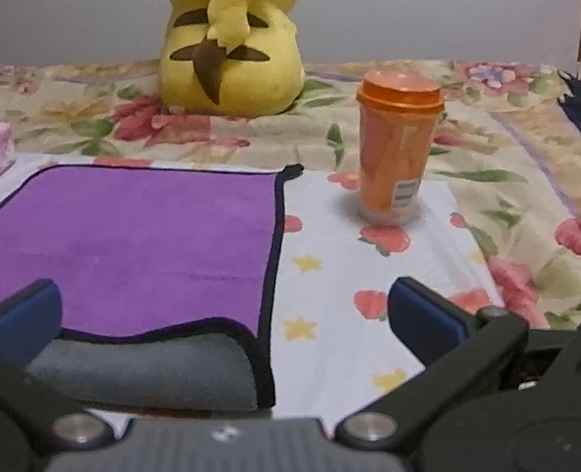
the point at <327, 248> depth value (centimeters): 44.2
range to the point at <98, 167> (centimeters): 54.9
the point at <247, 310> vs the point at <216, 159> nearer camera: point at <247, 310>
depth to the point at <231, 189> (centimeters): 52.2
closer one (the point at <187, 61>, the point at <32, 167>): point at <32, 167>
